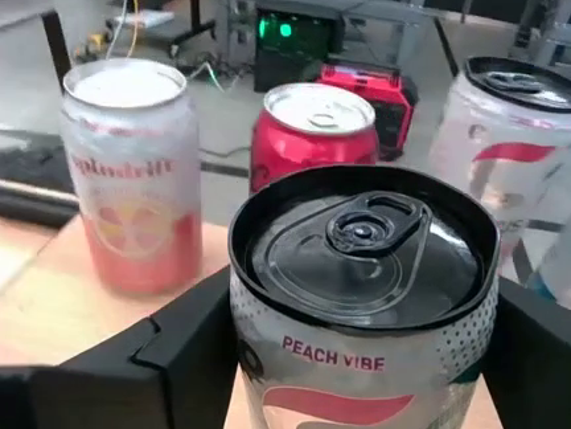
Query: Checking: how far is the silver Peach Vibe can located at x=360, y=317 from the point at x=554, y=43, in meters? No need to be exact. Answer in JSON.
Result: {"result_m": 3.29}
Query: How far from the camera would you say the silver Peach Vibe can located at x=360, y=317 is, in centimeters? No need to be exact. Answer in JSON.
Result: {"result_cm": 7}
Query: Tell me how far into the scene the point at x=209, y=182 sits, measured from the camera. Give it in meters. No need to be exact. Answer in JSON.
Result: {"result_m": 1.85}
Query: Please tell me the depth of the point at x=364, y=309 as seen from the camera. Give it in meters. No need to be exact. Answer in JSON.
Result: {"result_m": 0.07}
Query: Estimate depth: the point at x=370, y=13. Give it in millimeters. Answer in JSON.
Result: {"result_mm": 2423}
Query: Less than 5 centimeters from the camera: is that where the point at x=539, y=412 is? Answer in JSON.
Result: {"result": false}
